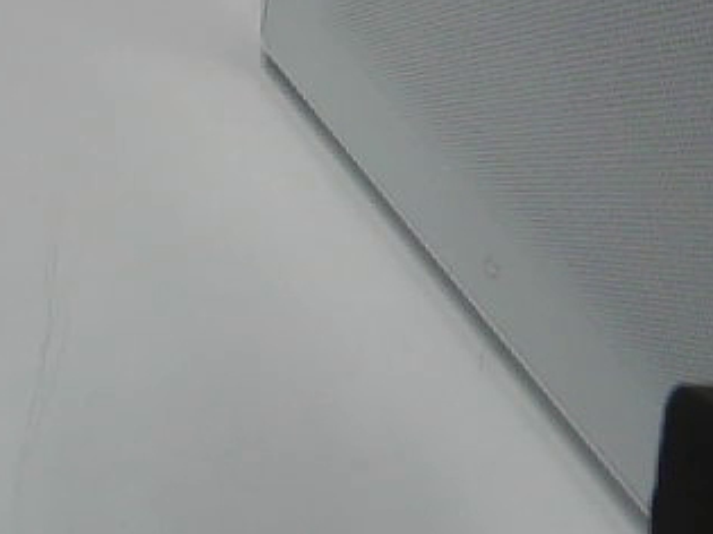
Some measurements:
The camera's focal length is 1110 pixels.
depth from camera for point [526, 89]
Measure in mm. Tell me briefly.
Depth: 399 mm.
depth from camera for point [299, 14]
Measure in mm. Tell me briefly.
Depth: 530 mm.
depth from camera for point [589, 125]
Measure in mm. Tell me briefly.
Depth: 376 mm.
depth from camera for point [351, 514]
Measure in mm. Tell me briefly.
Depth: 404 mm.
